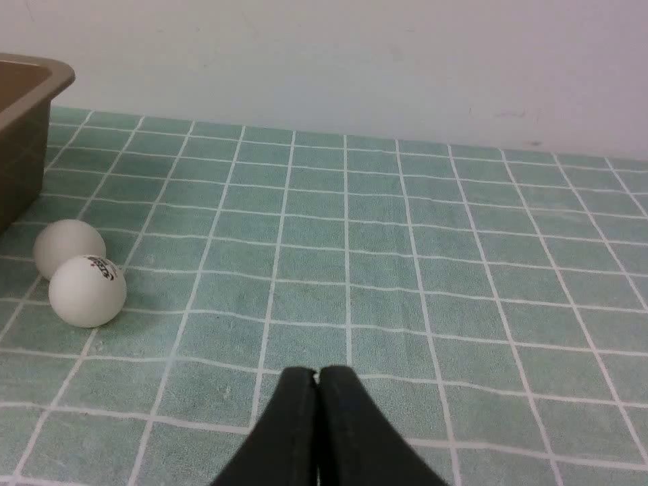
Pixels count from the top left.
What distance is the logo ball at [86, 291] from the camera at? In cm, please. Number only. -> 32.3
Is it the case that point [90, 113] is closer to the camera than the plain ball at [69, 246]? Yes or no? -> No.
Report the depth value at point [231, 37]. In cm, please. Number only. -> 54.6
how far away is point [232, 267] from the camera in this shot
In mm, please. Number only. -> 400
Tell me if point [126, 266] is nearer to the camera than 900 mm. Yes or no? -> Yes.
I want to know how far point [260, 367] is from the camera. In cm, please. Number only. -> 33.1
